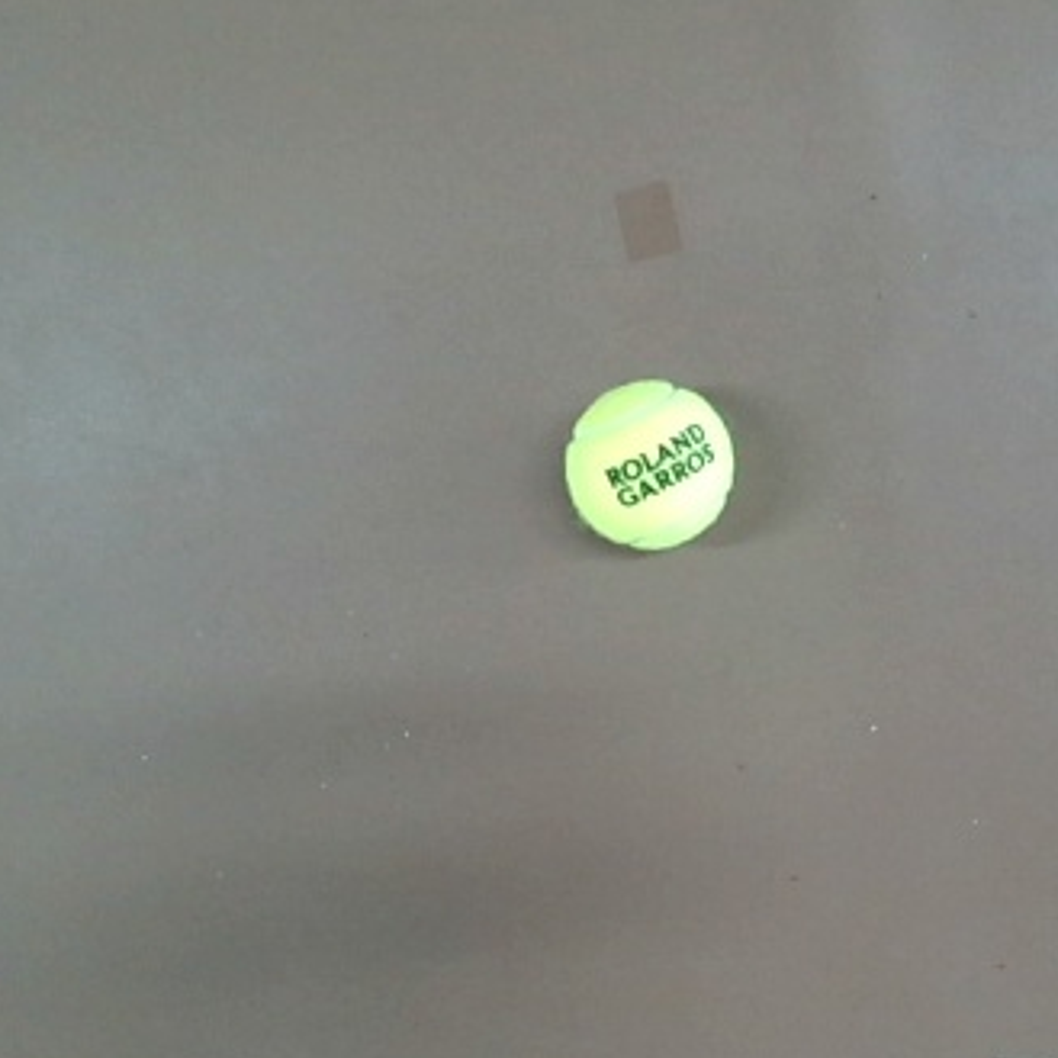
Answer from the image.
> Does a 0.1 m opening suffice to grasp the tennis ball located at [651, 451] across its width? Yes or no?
yes
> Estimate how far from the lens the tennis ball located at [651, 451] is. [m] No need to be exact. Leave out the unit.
0.48
